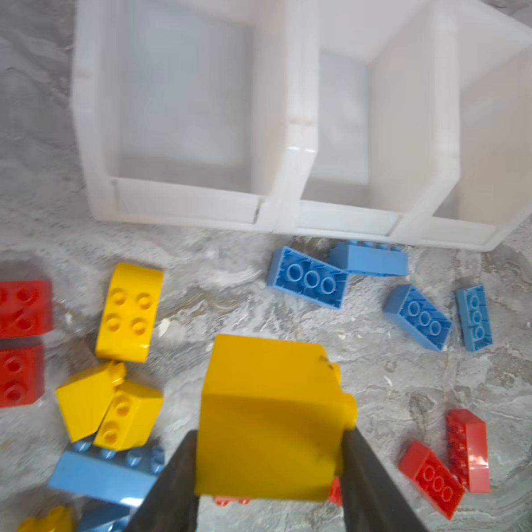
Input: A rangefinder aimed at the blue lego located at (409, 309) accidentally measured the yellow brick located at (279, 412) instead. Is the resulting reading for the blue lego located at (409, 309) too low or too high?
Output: too low
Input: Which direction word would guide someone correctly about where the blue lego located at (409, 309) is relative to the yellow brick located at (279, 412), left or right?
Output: right
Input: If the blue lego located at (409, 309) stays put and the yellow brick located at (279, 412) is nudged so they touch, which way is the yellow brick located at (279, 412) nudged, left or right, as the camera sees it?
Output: right
